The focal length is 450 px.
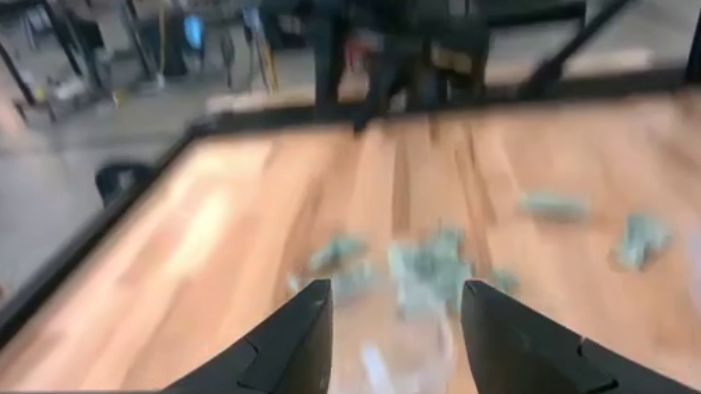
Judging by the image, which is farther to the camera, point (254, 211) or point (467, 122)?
point (467, 122)

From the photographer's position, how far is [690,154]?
0.377 metres

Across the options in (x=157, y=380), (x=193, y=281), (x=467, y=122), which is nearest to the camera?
(x=157, y=380)

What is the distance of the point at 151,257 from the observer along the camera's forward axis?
0.385 meters

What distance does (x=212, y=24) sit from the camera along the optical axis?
332.7 centimetres

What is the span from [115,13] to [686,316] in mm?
3917

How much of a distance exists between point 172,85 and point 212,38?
46.8 centimetres

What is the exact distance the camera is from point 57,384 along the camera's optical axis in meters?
0.293

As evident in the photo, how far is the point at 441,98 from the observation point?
0.510m

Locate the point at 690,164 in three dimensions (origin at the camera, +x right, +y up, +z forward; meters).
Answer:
(0.280, 0.027, 0.367)

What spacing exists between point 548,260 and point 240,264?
0.230m

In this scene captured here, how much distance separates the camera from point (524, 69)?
21.88 inches

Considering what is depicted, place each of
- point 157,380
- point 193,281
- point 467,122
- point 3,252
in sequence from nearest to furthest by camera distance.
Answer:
1. point 157,380
2. point 193,281
3. point 467,122
4. point 3,252

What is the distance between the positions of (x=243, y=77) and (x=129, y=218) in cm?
294.1

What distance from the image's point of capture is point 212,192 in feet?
1.481

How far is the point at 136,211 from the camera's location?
44.5cm

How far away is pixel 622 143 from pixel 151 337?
42.3 cm

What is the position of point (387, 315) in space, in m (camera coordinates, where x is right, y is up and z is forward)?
(0.024, -0.078, 0.294)

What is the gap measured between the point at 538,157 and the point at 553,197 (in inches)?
2.37

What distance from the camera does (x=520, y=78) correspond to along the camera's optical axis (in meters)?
0.538

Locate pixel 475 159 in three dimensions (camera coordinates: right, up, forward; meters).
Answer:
(0.116, 0.034, 0.422)

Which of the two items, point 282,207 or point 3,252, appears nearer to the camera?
point 282,207

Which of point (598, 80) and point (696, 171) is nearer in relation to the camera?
point (696, 171)
